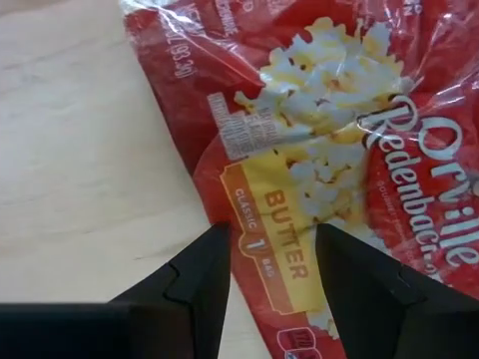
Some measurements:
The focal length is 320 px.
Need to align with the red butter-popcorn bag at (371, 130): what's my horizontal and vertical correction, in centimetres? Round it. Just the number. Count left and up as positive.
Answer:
(-3, 4)
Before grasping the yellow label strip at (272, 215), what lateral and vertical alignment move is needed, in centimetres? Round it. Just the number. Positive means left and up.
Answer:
(0, 1)
